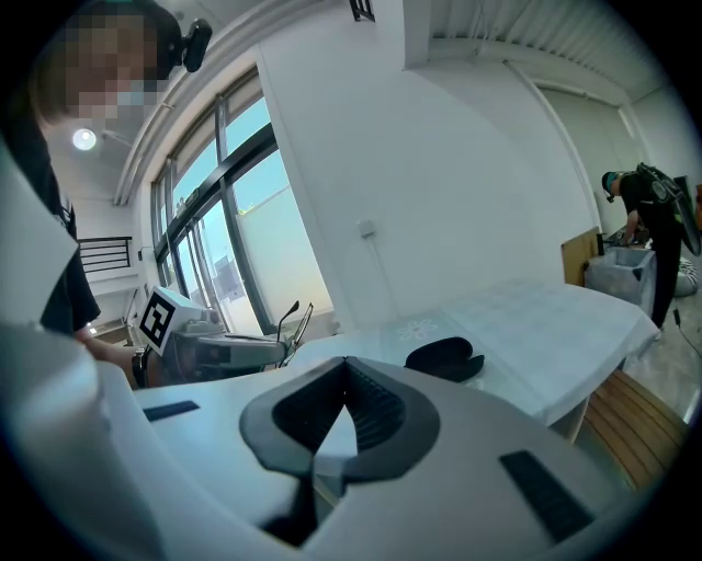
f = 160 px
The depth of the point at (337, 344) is sixty-nine centimetres.
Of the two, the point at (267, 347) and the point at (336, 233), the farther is the point at (336, 233).
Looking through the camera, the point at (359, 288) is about one hundred one centimetres away.
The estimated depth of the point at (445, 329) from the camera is forty-nine centimetres.
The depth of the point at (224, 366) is fifteen centimetres.
